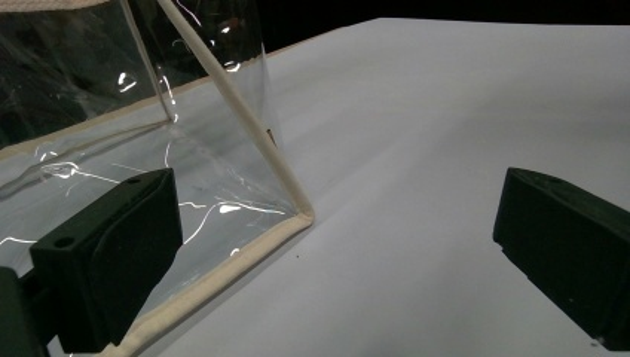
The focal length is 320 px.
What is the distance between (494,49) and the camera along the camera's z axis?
0.441m

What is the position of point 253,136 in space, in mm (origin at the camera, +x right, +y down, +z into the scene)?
(-35, -24, 181)

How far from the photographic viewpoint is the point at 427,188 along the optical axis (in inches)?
8.53

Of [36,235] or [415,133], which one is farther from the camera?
[415,133]

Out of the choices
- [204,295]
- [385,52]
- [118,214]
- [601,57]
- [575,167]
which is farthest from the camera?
[385,52]

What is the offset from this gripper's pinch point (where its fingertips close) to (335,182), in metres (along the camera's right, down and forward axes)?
(0.005, -0.005, 0.120)

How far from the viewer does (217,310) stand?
15.8 centimetres

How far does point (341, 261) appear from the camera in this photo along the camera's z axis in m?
0.175

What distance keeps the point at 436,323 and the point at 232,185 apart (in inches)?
6.55

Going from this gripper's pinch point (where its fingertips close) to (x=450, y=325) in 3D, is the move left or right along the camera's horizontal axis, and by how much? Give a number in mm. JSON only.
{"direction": "right", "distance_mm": 50}

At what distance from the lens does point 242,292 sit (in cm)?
16.5

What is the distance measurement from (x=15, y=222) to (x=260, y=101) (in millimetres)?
242

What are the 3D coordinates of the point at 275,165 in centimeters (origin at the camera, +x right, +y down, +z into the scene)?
(-2.3, -0.7, 18.7)

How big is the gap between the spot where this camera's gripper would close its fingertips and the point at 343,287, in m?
0.067

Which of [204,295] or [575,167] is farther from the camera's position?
[575,167]

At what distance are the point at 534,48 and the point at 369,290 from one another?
44.7 cm

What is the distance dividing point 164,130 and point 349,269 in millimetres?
267

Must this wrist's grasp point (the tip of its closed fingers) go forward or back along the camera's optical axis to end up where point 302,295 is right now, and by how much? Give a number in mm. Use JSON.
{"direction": "forward", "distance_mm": 46}

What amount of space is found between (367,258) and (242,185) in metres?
0.114

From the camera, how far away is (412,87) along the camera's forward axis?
0.364 meters

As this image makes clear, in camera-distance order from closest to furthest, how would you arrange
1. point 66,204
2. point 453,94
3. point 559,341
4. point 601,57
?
1. point 559,341
2. point 66,204
3. point 453,94
4. point 601,57

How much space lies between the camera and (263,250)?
17.9cm

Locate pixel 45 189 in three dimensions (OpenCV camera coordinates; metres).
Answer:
(-0.225, 0.009, 0.267)

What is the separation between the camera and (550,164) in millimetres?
223

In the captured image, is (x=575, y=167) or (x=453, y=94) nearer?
(x=575, y=167)

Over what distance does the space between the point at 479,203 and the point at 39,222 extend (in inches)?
12.00

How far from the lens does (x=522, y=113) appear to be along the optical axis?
0.285 m
